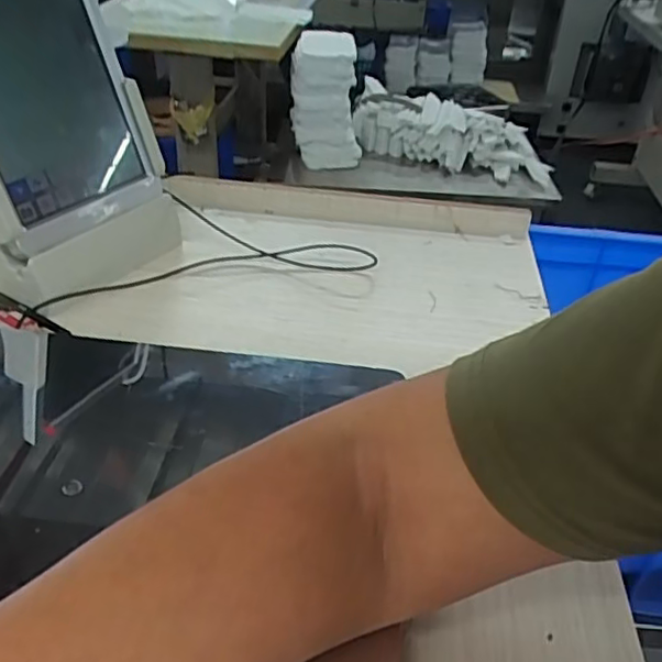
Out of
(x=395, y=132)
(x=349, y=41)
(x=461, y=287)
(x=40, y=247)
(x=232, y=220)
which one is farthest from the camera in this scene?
(x=395, y=132)

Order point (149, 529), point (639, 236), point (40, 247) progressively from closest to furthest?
1. point (149, 529)
2. point (40, 247)
3. point (639, 236)

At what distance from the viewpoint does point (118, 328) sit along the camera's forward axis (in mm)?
486

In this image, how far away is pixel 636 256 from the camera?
755 millimetres

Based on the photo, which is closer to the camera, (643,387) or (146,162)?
(643,387)

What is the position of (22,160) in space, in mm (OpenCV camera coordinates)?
(-221, -123, 478)

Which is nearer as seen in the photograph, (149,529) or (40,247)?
(149,529)

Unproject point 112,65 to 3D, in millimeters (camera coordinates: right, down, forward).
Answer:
(-175, -213, 535)

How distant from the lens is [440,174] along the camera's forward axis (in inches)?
63.17

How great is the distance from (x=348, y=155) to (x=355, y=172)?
0.06 metres

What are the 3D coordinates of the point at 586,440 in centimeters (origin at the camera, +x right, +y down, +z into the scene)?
(8.7, 3.7, 22.6)

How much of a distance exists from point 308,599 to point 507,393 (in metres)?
0.11

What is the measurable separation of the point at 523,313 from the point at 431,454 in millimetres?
305

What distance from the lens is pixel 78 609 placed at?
0.740ft

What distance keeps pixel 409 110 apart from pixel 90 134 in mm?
1270

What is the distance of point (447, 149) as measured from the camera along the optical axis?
1.64m

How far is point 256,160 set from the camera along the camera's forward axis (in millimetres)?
2840

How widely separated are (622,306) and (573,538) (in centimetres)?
8.8

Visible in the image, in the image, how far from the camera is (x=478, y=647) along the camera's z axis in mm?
303

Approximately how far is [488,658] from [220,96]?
2.60m

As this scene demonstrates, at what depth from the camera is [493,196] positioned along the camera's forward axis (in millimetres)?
1570

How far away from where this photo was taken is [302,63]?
153.8 cm

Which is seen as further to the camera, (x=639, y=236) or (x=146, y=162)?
(x=639, y=236)
